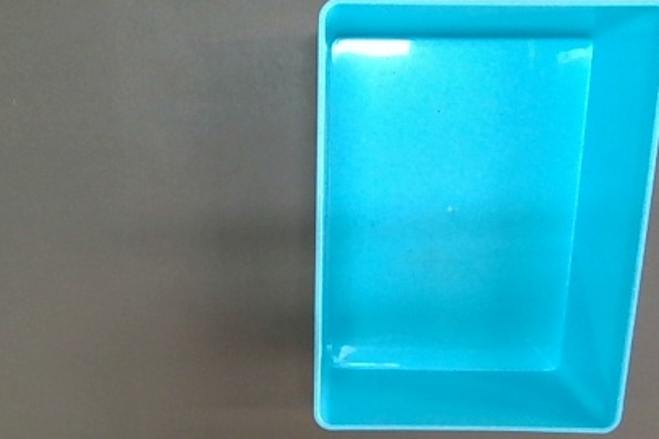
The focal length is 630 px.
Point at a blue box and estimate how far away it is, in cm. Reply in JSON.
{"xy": [489, 128], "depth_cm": 53.2}
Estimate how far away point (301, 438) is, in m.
0.605
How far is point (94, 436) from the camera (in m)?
0.612
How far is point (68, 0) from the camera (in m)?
0.521
